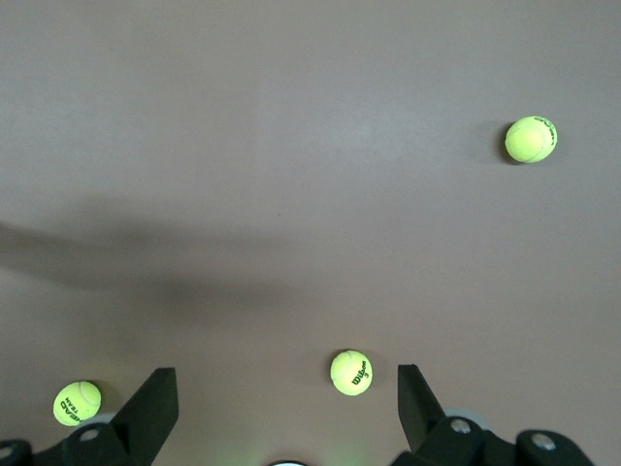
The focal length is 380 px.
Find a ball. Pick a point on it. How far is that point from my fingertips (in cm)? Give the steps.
Where the fingertips would meet: pixel (287, 371), depth ~ 16.4 cm
Ball: pixel (351, 374), depth ~ 59.0 cm
Ahead = object depth - fingertip depth = 59.0 - 16.4 = 42.6 cm
Right of the fingertips ~ 7.2 cm
Down from the fingertips ~ 16.0 cm
Distance = sqrt(ahead**2 + right**2 + down**2) = sqrt(42.6**2 + 7.2**2 + 16.0**2) = 46.1 cm
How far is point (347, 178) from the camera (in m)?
0.599
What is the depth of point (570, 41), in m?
0.564
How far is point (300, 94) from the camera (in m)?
0.577
